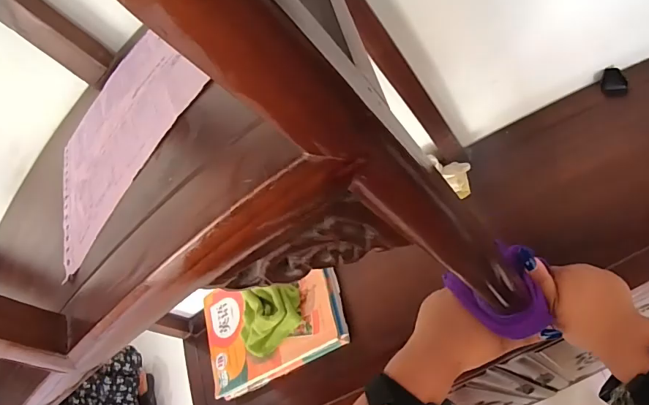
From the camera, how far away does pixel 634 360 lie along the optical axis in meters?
0.280

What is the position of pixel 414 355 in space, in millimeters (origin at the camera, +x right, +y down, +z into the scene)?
(76, 132, 368)

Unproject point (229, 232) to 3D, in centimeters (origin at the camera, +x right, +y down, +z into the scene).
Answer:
(-3.7, 1.0, 16.9)

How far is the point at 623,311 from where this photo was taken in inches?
11.87

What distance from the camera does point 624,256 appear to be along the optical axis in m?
0.431

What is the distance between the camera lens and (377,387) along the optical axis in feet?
1.184

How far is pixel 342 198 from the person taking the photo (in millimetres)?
178

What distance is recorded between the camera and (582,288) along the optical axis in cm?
33.8

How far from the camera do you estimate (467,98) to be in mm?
554

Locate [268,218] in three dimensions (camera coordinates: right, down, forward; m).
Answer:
(-0.021, 0.006, 0.169)

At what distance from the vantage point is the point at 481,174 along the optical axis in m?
0.601

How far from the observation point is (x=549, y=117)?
1.871 feet
